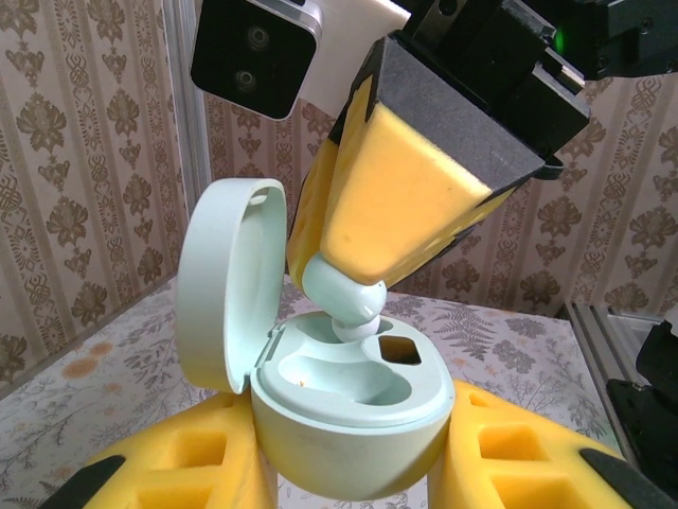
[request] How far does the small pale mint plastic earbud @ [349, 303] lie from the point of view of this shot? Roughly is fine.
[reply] Approximately 10cm
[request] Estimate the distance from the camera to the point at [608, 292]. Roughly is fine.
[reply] Approximately 71cm
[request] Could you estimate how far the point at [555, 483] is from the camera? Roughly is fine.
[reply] Approximately 6cm
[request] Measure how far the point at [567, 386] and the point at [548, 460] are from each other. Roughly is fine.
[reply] Approximately 57cm
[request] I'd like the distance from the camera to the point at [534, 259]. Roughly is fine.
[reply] Approximately 72cm
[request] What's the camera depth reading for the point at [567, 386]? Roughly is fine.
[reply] Approximately 54cm
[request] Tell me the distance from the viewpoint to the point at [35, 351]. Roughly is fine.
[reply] Approximately 56cm
